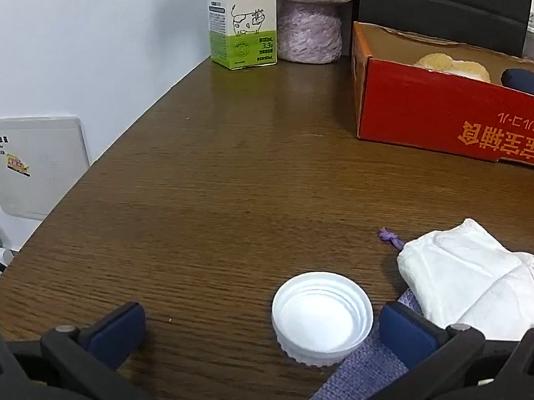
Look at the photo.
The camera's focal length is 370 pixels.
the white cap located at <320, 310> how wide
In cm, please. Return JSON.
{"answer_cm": 4.2}
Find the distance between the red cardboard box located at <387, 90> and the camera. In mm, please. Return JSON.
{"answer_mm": 263}
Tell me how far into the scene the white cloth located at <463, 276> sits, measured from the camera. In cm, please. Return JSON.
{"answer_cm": 15.2}
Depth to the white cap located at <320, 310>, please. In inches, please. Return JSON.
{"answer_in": 5.9}
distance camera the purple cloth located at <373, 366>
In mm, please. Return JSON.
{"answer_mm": 134}
